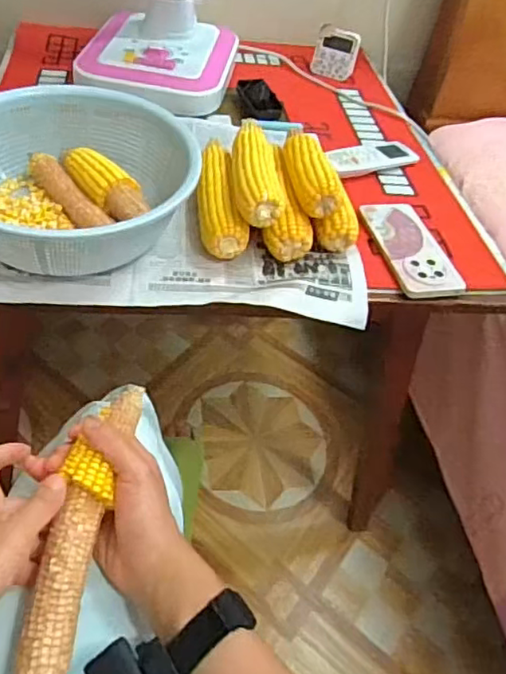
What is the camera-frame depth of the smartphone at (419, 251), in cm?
73.6
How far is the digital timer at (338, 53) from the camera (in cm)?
109.2
